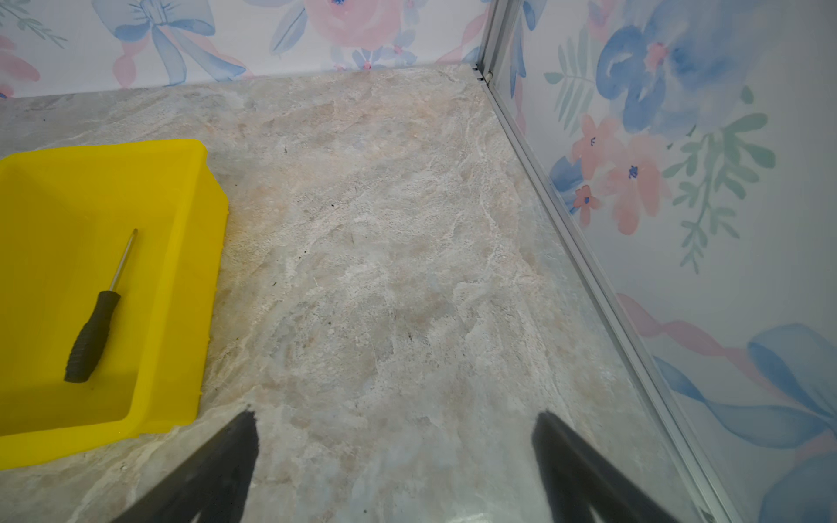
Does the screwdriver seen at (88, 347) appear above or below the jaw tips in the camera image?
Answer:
above
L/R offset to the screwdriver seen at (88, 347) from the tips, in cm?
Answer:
26.5 cm to the left
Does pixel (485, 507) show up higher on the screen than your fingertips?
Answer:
no
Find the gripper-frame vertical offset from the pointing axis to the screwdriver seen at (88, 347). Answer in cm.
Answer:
8.9 cm down
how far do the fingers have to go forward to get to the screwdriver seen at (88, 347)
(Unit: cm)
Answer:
13.4 cm
